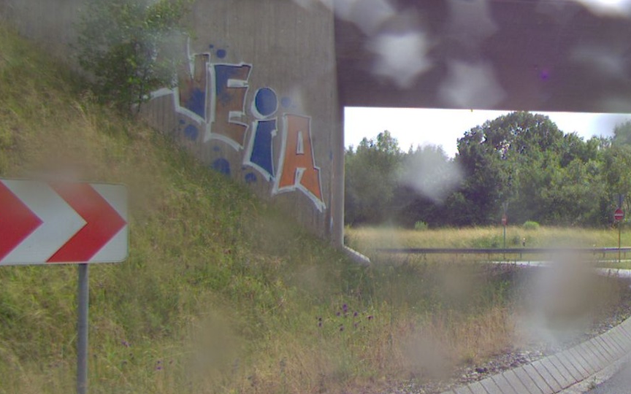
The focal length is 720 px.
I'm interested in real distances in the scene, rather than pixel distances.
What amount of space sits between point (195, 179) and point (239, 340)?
14.8 feet

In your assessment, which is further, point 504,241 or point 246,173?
point 504,241

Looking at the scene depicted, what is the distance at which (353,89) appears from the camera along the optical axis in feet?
71.9

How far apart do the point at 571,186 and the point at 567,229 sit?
1346 centimetres

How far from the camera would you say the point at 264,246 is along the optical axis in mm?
10668

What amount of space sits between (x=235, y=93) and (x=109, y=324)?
8118 millimetres

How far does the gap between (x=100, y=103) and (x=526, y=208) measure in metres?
60.3

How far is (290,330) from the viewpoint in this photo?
330 inches

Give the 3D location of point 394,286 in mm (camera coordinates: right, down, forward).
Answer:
(1294, 1397, 11656)

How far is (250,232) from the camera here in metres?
10.5

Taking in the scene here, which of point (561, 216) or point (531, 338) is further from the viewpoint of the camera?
point (561, 216)

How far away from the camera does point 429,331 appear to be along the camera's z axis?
7.15 metres

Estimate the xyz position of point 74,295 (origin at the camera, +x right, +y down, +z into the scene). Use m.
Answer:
(-2.37, 0.97, 7.88)

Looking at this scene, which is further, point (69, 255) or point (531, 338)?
point (531, 338)

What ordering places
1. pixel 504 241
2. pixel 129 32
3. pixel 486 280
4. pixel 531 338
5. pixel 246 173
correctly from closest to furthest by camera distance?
pixel 531 338 → pixel 129 32 → pixel 486 280 → pixel 246 173 → pixel 504 241

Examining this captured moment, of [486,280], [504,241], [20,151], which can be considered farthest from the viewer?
[504,241]

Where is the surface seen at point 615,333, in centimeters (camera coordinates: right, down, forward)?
(352, 155, 800)

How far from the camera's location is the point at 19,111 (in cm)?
1080

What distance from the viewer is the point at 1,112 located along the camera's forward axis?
34.7 ft

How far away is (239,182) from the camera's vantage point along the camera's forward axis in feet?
41.8

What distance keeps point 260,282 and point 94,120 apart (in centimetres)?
409

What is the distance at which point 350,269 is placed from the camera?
11732 millimetres

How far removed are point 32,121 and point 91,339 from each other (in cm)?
435
